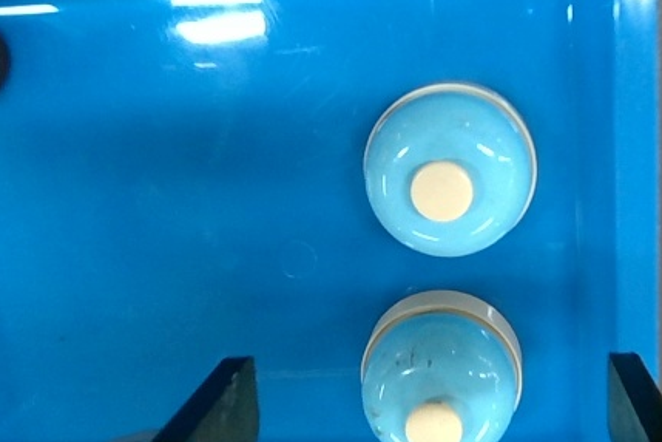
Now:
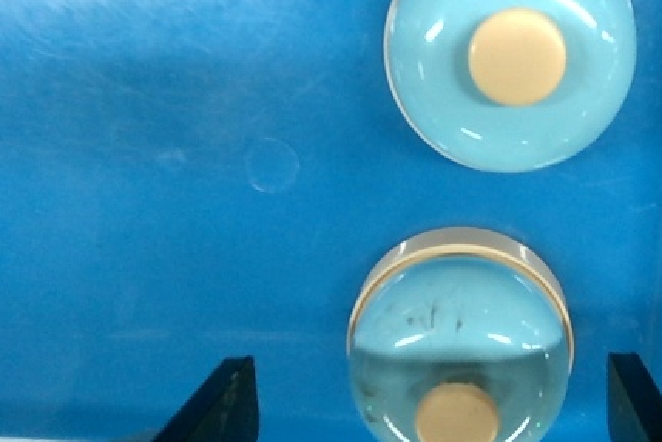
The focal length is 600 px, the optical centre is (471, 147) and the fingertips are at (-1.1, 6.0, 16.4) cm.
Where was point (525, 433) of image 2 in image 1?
[485, 434]
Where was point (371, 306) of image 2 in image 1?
[373, 353]
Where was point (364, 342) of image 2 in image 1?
[370, 378]
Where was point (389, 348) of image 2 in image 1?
[386, 382]
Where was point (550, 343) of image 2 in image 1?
[500, 371]
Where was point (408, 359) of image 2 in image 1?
[398, 388]
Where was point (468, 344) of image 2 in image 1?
[437, 376]
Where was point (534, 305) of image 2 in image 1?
[487, 344]
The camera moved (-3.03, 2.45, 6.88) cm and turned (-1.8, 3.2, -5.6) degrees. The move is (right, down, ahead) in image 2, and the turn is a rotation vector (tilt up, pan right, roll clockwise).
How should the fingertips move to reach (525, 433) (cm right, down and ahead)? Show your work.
Same point in image 1: (485, 434)
Lens distortion: small
With the camera's turn undone = (485, 434) rotated by (1.8, -3.2, 5.6) degrees = (425, 410)
Shift in x = 425 - 525 = -100 px
Pixels from centre = 425 - 471 = -46 px
Depth = (focal length · move right - pixels from centre · move ahead) / shift = (600 · (-3.03) - (-46) · 6.88) / (-100) = (-1818 - (-316.48)) / (-100) = -1501.52 / (-100) = 15.0 cm
Right of the camera = (x - centre x) · depth / focal length = (525 - 471) · 15.0 / 600 = 1.4 cm
Down from the camera = (y - centre y) · depth / focal length = (433 - 147) · 15.0 / 600 = 7.2 cm
Offset = (right, down, depth) - fingertips = (1.4, 7.2, 15.0) - (-1.1, 6.0, 16.4) = (2.5, 1.2, -1.4) cm
Would closing now pinch that exact spot? maybe
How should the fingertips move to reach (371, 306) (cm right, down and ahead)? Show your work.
Same point in image 1: (373, 353)
Lens distortion: small
With the camera's turn undone = (373, 353) rotated by (1.8, -3.2, 5.6) degrees = (321, 322)
Shift in x = 321 - 371 = -50 px
Pixels from centre = 321 - 471 = -150 px
Depth = (focal length · move right - pixels from centre · move ahead) / shift = (600 · (-3.03) - (-150) · 6.88) / (-50) = (-1818 - (-1032)) / (-50) = -786 / (-50) = 15.7 cm
Right of the camera = (x - centre x) · depth / focal length = (371 - 471) · 15.7 / 600 = -2.6 cm
Down from the camera = (y - centre y) · depth / focal length = (306 - 147) · 15.7 / 600 = 4.2 cm
Offset = (right, down, depth) - fingertips = (-2.6, 4.2, 15.7) - (-1.1, 6.0, 16.4) = (-1.5, -1.8, -0.7) cm
Would closing now pinch that exact spot? no
